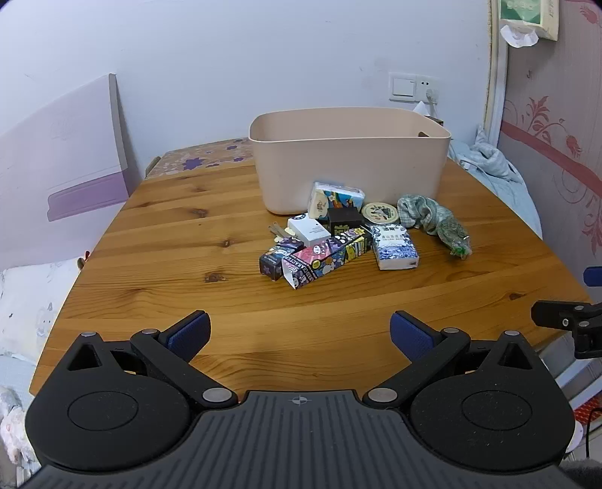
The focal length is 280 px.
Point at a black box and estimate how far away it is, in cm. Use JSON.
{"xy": [343, 219], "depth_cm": 34.3}
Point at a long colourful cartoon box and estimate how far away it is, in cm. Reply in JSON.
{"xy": [301, 267], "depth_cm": 29.5}
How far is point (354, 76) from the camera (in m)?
0.683
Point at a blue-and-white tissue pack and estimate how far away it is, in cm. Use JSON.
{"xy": [396, 252], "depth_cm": 30.4}
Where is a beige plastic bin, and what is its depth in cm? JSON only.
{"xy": [373, 150], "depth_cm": 33.4}
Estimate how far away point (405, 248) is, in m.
0.307
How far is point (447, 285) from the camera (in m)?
0.287
